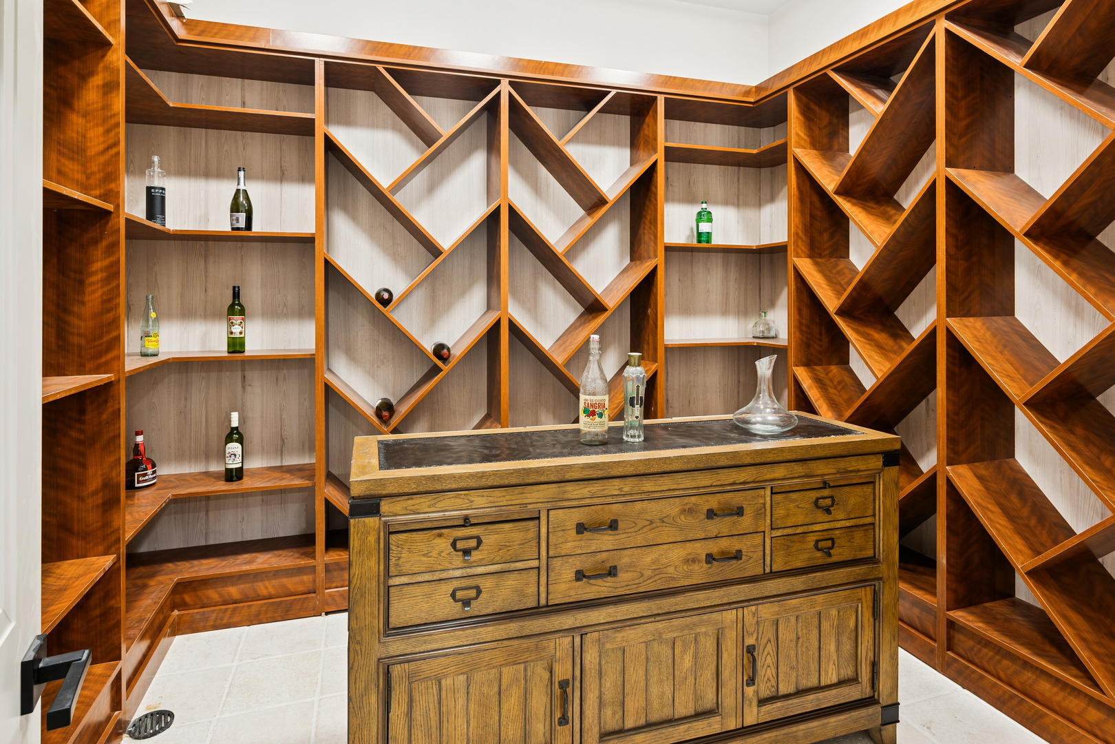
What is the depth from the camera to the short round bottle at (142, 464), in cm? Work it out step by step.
Edges: (140, 429), (140, 488)
Actual span across the view ≈ 25.0 cm
Span in the image = 488 − 429 = 59 px
Focal length ≈ 560 px
Depth = focal length × actual span / span in the image = 560 × 25.0 / 59 = 237.3 cm
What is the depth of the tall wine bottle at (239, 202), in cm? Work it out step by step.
Edges: (242, 166), (241, 230)
Actual span across the view ≈ 28.7 cm
Span in the image = √((242 − 241)² + (230 − 166)²) = 64 px
Depth = focal length × actual span / span in the image = 560 × 28.7 / 64 = 251.1 cm
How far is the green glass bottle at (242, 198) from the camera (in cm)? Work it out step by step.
Edges: (241, 166), (241, 231)
Actual span across the view ≈ 28.8 cm
Span in the image = 231 − 166 = 65 px
Depth = focal length × actual span / span in the image = 560 × 28.8 / 65 = 248.1 cm
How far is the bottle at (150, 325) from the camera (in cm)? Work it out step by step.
Edges: (149, 294), (149, 356)
Actual span across the view ≈ 25.7 cm
Span in the image = 356 − 294 = 62 px
Depth = focal length × actual span / span in the image = 560 × 25.7 / 62 = 232.1 cm
